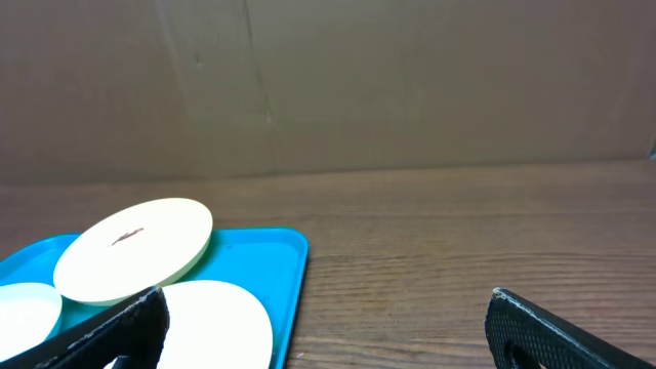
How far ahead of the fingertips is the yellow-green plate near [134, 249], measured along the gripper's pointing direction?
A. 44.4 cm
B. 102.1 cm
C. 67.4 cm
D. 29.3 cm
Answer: D.
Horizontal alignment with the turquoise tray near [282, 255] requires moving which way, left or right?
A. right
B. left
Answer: B.
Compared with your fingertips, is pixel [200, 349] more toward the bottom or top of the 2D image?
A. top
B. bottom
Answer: B.
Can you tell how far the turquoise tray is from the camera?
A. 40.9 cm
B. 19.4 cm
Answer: A.
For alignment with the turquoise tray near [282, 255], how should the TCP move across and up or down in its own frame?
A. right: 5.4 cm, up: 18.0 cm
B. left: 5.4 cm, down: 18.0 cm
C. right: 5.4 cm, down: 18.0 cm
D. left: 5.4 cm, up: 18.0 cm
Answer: B.
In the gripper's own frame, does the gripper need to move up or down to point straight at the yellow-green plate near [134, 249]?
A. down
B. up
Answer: A.
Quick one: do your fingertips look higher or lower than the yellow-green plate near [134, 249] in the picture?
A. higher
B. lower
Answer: B.
